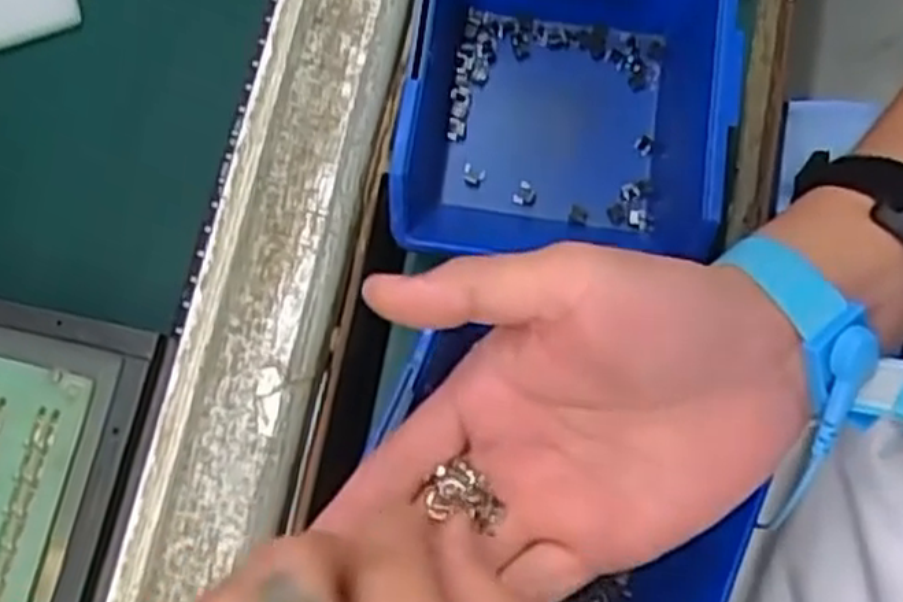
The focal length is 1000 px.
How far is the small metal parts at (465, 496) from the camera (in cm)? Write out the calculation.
Edges: (431, 473), (493, 533)
True size ~ 2.6 cm
Size in the image = sqrt((493 - 431)**2 + (533 - 473)**2) = 86 px
Depth = focal length * true size / size in the image = 1000 * 2.6 / 86 = 30.2 cm
